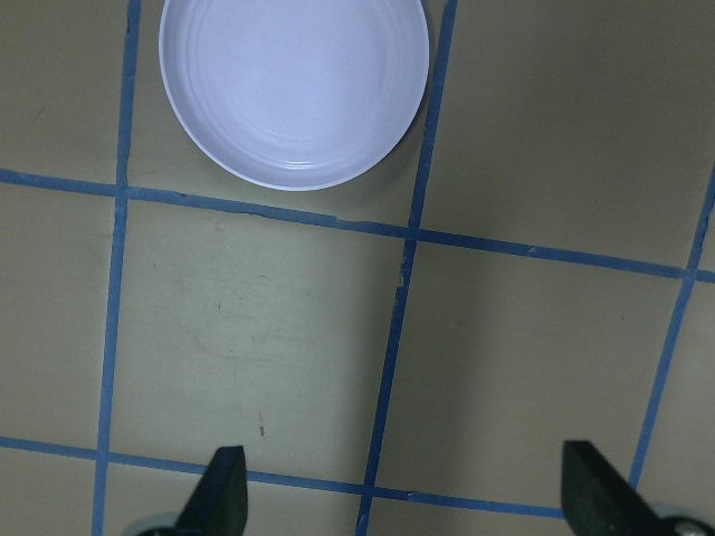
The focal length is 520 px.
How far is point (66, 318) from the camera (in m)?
0.448
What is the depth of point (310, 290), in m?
0.446
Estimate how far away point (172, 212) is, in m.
0.433
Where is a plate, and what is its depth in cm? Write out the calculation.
Pixel: (296, 92)
Edge pixels: (168, 94), (422, 94)
Size in pixels = 422 - 168 = 254 px
Actual size ≈ 19.3 cm
Depth = focal length * actual size / size in pixels = 520 * 19.3 / 254 = 39.5 cm
